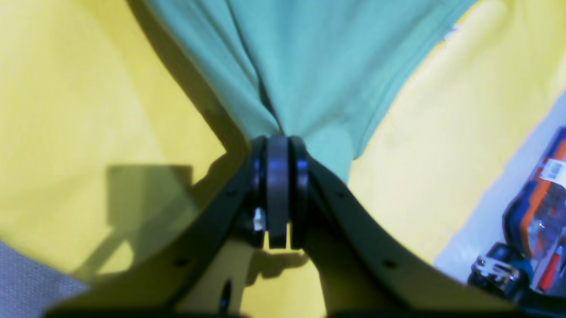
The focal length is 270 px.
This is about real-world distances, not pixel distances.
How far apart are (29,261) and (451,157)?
1.114ft

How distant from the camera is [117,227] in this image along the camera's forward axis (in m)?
0.143

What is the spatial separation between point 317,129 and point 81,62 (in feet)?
0.406

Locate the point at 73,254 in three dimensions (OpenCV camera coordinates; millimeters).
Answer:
(-109, 50, 136)

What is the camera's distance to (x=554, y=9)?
30.9 cm

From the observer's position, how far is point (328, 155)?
17.3 cm

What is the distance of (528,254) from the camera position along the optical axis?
399mm

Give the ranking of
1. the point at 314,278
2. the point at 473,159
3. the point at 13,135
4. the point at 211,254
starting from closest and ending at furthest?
the point at 211,254
the point at 13,135
the point at 314,278
the point at 473,159

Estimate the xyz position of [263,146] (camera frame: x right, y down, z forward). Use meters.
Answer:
(-0.008, -0.005, 0.105)

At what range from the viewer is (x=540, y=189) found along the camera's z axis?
1.258 ft

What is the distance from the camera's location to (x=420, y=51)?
20.1cm

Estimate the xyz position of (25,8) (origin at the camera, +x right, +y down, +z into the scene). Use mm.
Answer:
(-104, -61, 107)

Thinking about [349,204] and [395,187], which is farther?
[395,187]

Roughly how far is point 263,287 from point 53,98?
0.169 metres

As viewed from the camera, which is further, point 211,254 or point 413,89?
point 413,89

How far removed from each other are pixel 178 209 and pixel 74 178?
53 mm

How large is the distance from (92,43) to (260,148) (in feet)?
0.304

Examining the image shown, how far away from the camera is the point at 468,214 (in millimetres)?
327

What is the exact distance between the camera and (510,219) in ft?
1.262

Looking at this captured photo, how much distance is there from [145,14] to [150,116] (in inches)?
1.91

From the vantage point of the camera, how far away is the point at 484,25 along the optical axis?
25.1cm

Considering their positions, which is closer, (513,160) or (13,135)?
(13,135)

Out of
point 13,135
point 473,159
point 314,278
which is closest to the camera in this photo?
point 13,135
